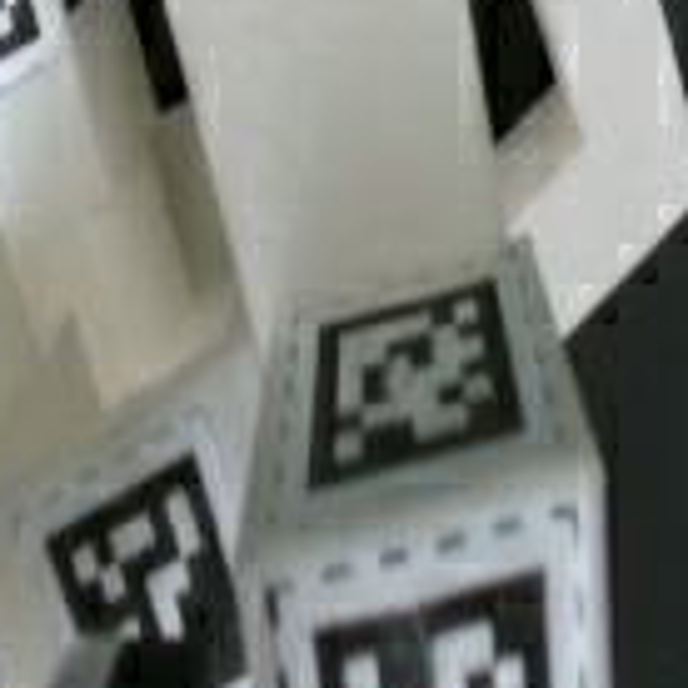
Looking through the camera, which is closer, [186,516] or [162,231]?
[186,516]

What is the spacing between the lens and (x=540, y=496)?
0.209 ft

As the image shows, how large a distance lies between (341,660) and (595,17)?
0.333 ft

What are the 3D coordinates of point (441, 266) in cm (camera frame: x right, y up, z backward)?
(1.1, 0.5, -9.1)

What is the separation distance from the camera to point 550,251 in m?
0.151

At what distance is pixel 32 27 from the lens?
0.488ft

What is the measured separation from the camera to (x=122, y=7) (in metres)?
0.170

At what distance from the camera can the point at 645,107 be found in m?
0.146

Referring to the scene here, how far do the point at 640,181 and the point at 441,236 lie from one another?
0.076 metres

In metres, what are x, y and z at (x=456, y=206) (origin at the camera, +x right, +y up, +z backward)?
(0.013, 0.009, -0.090)

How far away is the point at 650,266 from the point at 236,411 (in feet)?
0.402

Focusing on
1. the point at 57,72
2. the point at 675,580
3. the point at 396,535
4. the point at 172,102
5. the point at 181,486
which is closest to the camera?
the point at 396,535

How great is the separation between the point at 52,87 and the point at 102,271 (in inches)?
0.84

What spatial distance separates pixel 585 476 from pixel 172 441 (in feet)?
0.173

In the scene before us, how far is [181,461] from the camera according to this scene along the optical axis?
9.8 cm

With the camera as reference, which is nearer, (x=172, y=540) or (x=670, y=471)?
(x=172, y=540)

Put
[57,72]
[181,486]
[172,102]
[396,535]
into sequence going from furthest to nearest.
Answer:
[172,102]
[57,72]
[181,486]
[396,535]

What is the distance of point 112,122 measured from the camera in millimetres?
157

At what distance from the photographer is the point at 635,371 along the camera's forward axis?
0.189 meters

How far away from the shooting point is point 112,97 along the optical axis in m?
0.159

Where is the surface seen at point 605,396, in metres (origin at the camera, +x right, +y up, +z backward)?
(0.065, -0.007, -0.190)

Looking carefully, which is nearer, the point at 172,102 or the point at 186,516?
the point at 186,516
